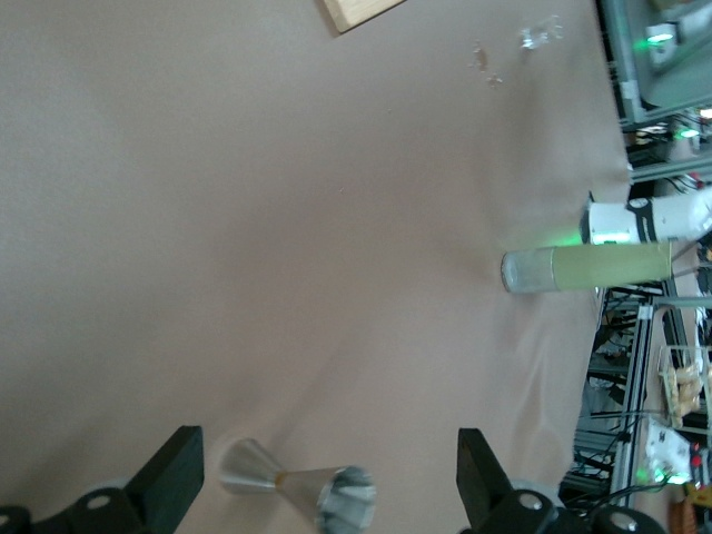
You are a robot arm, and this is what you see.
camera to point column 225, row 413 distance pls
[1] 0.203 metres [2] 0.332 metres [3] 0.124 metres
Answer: 2
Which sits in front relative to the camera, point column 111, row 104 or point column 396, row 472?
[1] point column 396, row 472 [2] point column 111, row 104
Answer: 2
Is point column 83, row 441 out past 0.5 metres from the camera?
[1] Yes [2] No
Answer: 2
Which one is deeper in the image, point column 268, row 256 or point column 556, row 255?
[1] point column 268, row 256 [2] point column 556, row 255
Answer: 2
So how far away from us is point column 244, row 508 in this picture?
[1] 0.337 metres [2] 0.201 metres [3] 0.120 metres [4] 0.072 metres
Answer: 1
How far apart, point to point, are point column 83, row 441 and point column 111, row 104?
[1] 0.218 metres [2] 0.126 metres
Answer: 1
